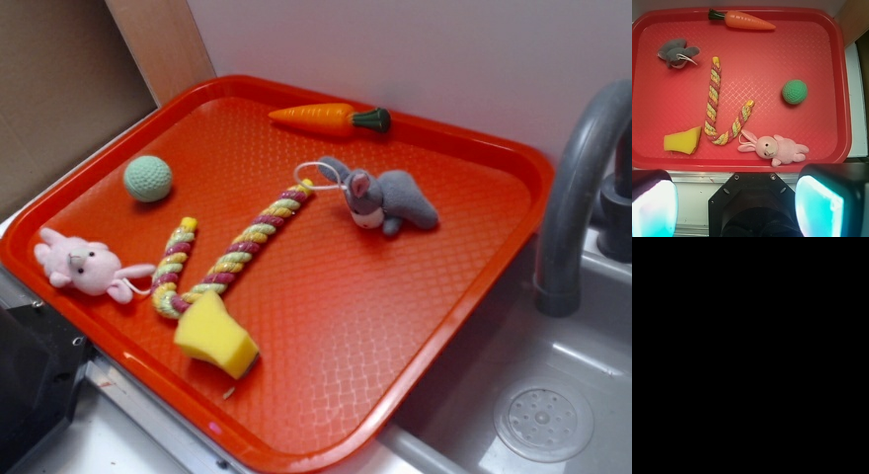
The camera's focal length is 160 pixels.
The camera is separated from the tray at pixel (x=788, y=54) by 31.5 cm.
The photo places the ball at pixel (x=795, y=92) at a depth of 27.6 cm.
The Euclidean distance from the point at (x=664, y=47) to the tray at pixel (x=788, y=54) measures 22.8 cm.
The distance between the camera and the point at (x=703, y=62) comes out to 29.7 cm.
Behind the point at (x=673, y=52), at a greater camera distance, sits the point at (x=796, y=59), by 6.5 cm.
